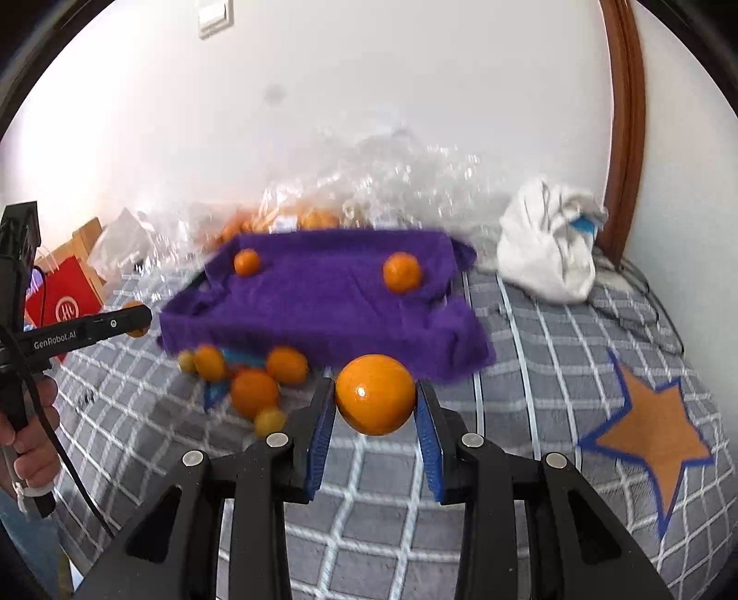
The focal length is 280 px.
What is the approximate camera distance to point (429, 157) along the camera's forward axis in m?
0.410

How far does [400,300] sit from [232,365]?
18.6 centimetres

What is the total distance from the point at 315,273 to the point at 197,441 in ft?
0.813

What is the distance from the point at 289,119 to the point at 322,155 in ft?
0.362

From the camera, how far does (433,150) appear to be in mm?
400

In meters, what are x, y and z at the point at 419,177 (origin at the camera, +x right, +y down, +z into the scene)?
(0.075, -0.225, 0.426)

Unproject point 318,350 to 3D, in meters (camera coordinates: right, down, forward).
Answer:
(-0.048, 0.031, 0.240)

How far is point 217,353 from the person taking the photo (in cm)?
24.3

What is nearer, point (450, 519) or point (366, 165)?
point (450, 519)

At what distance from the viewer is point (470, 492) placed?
60 millimetres

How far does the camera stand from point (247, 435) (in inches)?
7.72

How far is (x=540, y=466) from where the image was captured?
2.51 inches

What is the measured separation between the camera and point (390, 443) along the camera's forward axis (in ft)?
0.615

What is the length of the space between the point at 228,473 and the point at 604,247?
0.676 m

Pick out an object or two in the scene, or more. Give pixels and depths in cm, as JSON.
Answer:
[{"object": "white cloth", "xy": [549, 249], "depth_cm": 26.2}]

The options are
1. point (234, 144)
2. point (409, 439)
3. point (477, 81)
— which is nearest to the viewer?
point (409, 439)

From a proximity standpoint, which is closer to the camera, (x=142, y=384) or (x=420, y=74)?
(x=142, y=384)

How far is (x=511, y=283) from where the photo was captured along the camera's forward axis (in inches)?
12.20
